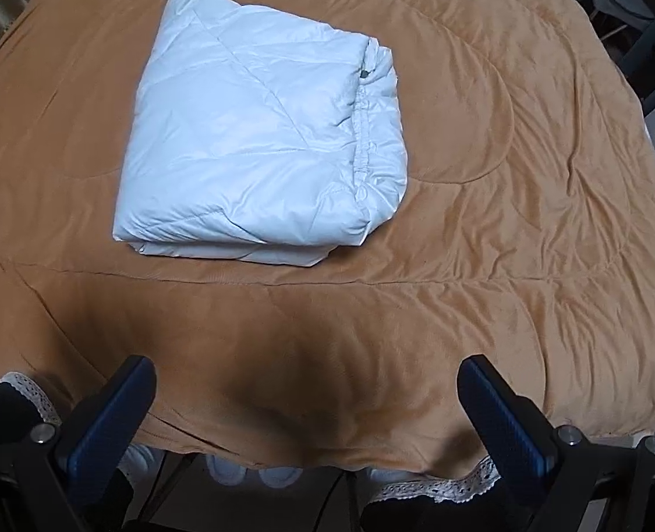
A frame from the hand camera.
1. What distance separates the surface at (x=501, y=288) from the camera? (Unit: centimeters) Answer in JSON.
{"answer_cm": 41.1}
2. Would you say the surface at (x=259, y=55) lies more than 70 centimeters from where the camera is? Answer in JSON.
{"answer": false}
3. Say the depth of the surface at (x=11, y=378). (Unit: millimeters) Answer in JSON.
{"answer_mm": 267}
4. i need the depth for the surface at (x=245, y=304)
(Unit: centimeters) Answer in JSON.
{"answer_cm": 38.9}
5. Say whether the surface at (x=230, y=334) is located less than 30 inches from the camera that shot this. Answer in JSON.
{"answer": true}
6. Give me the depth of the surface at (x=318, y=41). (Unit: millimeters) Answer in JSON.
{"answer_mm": 359}
